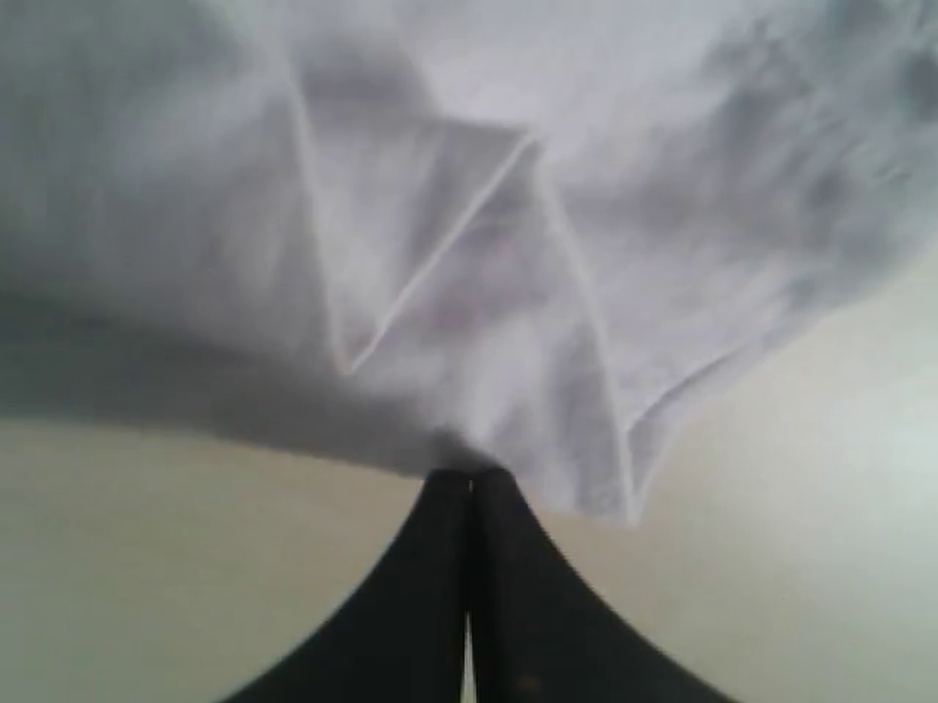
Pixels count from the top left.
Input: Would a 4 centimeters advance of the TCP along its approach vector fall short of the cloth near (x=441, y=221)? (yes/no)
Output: no
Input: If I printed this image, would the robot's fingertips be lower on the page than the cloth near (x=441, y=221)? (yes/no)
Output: yes
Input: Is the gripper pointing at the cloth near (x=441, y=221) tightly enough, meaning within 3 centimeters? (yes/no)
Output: no
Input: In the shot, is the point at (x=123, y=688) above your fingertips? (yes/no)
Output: no
